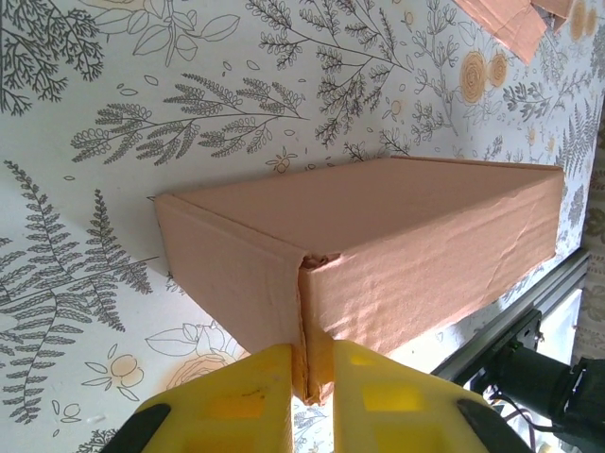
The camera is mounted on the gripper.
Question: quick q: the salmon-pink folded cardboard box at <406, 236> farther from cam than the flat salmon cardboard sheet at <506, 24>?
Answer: No.

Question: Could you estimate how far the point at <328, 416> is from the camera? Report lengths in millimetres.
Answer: 260 millimetres.

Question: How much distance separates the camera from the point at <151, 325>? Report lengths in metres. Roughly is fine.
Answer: 0.17 metres.

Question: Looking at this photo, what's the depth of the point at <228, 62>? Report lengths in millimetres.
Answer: 164 millimetres.

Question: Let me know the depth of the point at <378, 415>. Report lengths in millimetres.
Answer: 60 millimetres.

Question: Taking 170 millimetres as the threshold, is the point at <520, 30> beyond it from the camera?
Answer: Yes.

